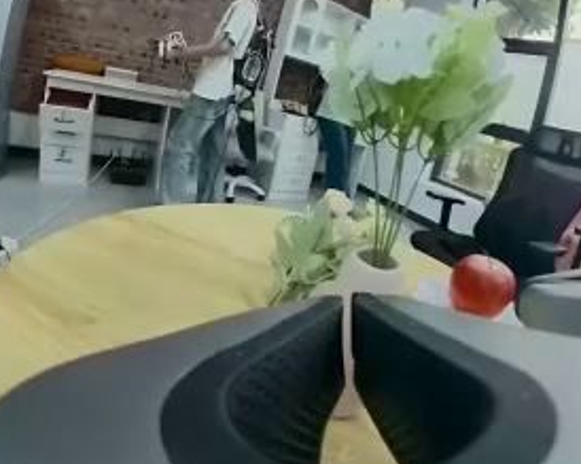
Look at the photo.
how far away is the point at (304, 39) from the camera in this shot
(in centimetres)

The point at (304, 39) appears at a camera distance of 255.4 cm.

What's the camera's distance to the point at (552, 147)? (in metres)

The point at (552, 147) sits 1.204 m from the camera.

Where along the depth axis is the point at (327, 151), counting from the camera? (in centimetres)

From the lens, the point at (327, 151) is about 259.8 cm away.

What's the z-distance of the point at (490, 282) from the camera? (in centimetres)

The camera is separated from the point at (490, 282) by 32.7 cm.

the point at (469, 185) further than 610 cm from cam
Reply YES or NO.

NO

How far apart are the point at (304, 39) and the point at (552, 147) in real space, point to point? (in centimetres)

The actual distance between the point at (304, 39) and the point at (552, 147) is close to 227.3 cm.

